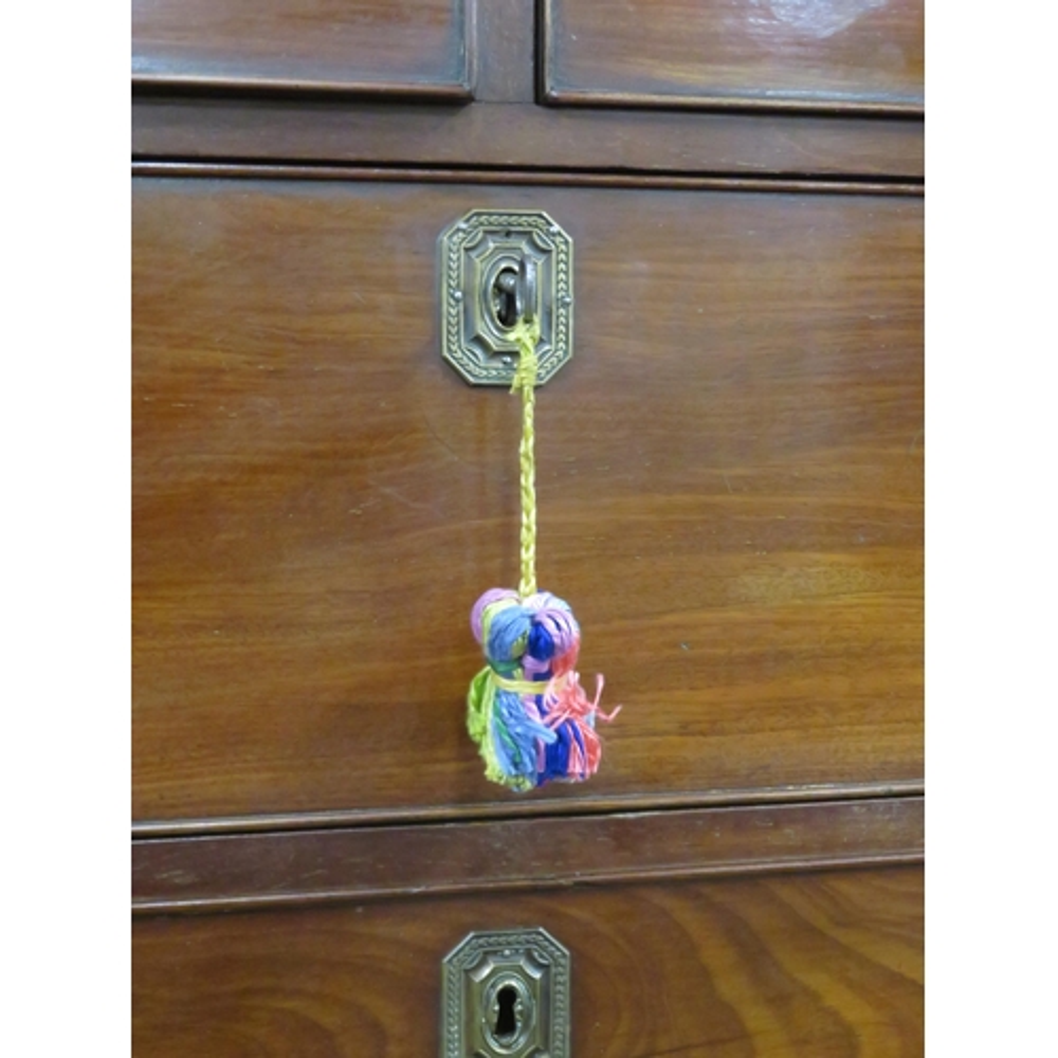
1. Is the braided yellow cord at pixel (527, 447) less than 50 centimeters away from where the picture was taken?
no
